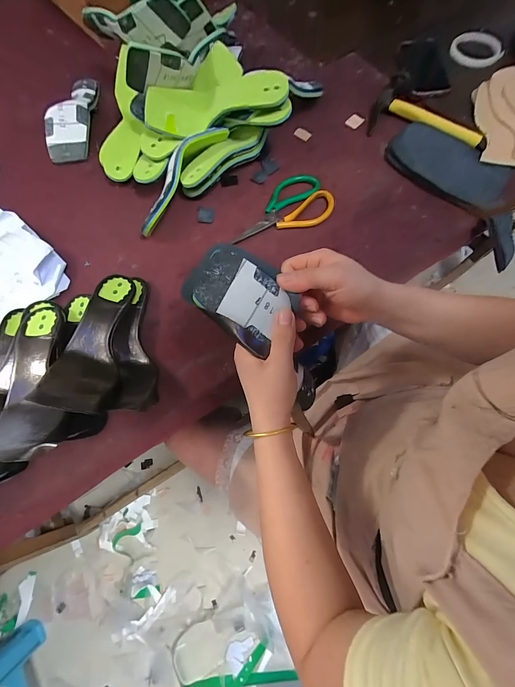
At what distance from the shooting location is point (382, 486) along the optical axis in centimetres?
34.2

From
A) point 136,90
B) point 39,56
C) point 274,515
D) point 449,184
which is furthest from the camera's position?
point 39,56

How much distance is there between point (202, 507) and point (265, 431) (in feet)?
2.855

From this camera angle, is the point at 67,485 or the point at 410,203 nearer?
the point at 67,485

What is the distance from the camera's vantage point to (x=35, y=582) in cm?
89.1

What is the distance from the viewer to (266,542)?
258 millimetres

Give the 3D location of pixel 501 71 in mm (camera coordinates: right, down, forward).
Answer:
(452, -501, 619)

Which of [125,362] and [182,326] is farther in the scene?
[182,326]

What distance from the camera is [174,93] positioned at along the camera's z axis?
499mm

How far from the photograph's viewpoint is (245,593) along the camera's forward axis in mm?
883

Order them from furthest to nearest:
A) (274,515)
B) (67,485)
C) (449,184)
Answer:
(449,184)
(67,485)
(274,515)

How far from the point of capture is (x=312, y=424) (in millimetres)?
476

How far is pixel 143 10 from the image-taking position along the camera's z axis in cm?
48.0

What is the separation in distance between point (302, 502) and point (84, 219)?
0.581 m

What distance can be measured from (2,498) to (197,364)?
11.61 inches

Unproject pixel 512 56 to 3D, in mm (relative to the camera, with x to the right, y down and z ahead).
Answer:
(488, -550, 645)

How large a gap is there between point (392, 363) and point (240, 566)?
83.8 cm

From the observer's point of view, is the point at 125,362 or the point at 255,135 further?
the point at 255,135

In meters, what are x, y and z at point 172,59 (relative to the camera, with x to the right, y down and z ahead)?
(-0.127, -0.414, 0.460)

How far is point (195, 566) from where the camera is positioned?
92.4cm

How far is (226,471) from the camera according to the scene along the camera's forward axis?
487 mm

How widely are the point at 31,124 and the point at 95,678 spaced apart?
4.661 feet

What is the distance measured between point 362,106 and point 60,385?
70.6 centimetres
